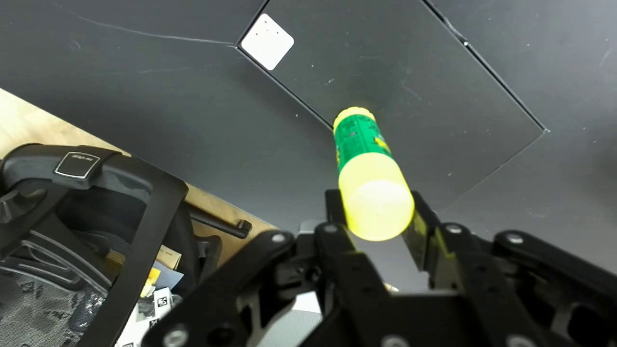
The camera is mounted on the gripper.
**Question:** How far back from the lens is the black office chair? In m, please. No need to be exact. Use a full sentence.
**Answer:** Looking through the camera, the black office chair is about 0.72 meters away.

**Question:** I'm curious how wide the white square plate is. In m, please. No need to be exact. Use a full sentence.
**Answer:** The width of the white square plate is 0.03 meters.

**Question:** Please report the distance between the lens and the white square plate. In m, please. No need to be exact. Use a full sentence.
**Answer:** From the viewpoint of this photo, the white square plate is 0.23 meters away.

